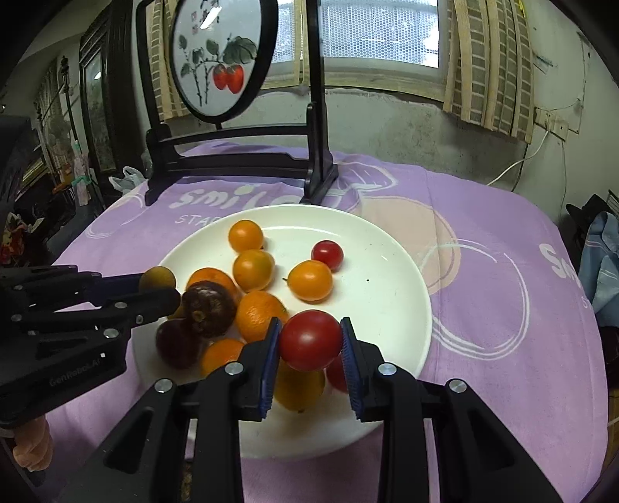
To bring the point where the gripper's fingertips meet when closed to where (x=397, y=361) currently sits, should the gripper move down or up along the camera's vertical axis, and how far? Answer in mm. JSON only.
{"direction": "down", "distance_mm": 33}

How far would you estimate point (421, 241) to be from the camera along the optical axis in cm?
25.0

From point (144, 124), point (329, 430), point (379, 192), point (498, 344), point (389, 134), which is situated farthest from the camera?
point (144, 124)

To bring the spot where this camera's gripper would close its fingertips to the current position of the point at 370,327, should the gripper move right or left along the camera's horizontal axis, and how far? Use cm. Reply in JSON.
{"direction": "right", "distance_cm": 4.8}

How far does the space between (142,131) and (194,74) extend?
1.322 metres

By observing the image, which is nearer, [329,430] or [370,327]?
[329,430]

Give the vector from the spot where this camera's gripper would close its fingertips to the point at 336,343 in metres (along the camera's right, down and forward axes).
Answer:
(0.010, -0.001, -0.028)

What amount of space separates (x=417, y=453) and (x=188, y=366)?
168mm

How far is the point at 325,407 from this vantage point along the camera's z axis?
0.142 meters

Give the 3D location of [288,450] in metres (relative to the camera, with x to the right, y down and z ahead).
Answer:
(-0.013, 0.105, 0.104)

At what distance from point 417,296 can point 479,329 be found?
73mm

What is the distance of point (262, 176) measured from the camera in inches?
14.22

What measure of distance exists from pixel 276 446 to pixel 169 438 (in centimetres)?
9.0

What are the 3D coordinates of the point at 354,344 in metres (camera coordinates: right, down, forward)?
(0.018, 0.033, 0.092)

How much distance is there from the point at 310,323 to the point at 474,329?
0.166m

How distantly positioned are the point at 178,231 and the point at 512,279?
1.410 ft

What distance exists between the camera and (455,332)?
0.173m

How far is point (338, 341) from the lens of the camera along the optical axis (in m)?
0.102

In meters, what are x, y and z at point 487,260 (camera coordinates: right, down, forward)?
(0.205, -0.004, 0.222)

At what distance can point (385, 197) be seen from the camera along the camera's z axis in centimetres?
31.7

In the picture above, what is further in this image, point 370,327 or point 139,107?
point 139,107

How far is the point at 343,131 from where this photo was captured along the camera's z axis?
0.842 meters

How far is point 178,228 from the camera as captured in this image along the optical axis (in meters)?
0.302

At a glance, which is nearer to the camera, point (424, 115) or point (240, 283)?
point (240, 283)

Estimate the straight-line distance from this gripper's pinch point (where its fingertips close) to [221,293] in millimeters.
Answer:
68

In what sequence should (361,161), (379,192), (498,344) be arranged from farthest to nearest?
(361,161)
(379,192)
(498,344)

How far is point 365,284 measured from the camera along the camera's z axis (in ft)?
0.731
